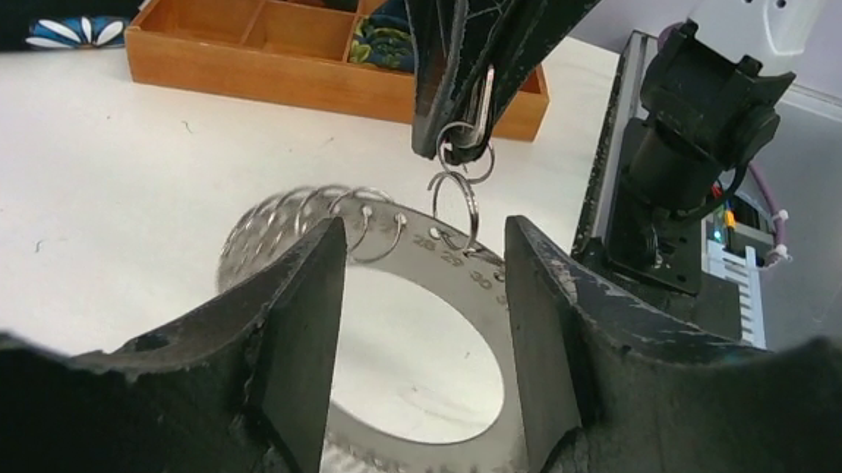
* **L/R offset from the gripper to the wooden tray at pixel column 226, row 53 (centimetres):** left: 16
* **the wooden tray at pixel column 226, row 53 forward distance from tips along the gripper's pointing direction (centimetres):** 27
